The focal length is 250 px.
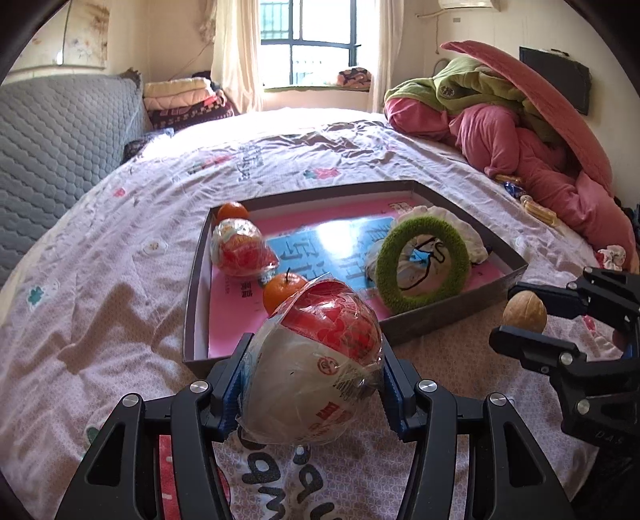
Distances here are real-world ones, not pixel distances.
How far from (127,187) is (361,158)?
1.801 ft

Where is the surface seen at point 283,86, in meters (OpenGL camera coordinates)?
(-0.376, 2.132, -2.186)

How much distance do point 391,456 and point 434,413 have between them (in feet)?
0.258

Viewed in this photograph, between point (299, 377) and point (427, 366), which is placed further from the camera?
point (427, 366)

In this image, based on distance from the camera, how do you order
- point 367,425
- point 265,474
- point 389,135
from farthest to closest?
point 389,135 > point 367,425 > point 265,474

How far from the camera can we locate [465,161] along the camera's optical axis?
60.3 centimetres

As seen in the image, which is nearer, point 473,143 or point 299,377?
point 299,377

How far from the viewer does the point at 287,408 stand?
67 millimetres

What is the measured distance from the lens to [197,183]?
0.403 metres

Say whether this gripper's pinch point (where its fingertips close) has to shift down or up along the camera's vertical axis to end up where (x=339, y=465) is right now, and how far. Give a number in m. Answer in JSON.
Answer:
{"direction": "down", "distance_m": 0.073}

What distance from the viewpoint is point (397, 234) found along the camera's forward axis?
0.566 ft

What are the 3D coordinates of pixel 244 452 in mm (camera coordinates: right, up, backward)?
(-41, -101, -110)

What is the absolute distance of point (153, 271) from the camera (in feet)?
0.753

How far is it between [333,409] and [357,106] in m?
3.172

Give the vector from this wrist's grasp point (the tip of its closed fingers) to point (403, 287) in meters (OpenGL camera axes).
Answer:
(0.067, 0.025, -0.051)

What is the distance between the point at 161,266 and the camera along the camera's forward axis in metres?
0.237

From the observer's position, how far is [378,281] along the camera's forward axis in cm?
17.5

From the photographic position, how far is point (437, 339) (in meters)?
0.166

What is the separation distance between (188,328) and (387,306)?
140 mm

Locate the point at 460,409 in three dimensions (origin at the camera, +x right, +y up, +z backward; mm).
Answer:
(49, -46, -65)

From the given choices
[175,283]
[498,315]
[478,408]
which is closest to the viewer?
[478,408]

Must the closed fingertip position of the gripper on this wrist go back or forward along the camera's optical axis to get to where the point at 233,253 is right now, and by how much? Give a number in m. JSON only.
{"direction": "forward", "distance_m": 0.062}

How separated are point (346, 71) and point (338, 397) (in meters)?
3.130

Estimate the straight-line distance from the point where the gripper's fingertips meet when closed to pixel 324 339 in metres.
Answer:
0.058

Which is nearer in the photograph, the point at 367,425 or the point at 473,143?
the point at 367,425

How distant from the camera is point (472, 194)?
0.392 m
